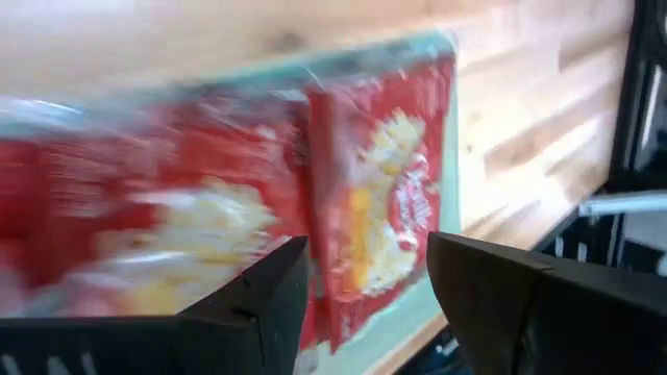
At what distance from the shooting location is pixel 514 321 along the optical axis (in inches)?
2.41

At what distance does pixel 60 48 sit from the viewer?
0.146 metres

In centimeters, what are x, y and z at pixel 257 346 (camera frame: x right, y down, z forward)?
(-1.5, 3.0, 6.5)

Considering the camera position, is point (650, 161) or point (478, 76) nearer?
point (478, 76)

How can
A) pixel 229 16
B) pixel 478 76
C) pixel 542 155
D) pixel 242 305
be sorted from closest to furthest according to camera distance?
1. pixel 242 305
2. pixel 229 16
3. pixel 478 76
4. pixel 542 155

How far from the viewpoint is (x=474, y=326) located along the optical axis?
0.075m

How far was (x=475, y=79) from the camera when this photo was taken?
1.126 ft

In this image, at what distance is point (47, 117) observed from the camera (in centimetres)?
14.5

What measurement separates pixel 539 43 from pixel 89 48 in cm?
44.7

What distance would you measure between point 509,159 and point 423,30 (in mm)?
213

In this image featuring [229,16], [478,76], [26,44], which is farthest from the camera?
[478,76]

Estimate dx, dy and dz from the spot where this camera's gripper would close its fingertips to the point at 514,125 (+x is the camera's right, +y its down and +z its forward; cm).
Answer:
(20.5, -9.8, 29.5)

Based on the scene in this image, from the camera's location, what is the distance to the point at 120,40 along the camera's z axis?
6.23 inches

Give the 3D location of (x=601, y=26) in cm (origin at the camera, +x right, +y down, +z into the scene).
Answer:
(38.8, -24.0, 48.7)

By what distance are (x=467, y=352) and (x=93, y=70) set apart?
187mm

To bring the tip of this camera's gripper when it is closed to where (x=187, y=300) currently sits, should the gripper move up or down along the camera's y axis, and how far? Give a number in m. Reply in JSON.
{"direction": "down", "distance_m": 0.035}

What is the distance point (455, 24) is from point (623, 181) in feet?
1.742

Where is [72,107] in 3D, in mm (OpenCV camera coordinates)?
(-120, -38, 152)

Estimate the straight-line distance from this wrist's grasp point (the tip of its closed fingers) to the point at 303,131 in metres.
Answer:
0.101

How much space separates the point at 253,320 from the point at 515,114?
0.425 m

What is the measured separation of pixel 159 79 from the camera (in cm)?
17.2

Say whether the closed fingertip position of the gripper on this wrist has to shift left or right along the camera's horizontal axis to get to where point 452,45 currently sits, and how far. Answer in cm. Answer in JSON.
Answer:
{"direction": "right", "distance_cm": 9.8}

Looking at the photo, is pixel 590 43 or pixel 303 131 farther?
pixel 590 43

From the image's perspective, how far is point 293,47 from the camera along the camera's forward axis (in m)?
0.217

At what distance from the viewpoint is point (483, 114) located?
0.363 meters

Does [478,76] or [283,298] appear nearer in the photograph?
[283,298]

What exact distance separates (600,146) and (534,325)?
707 millimetres
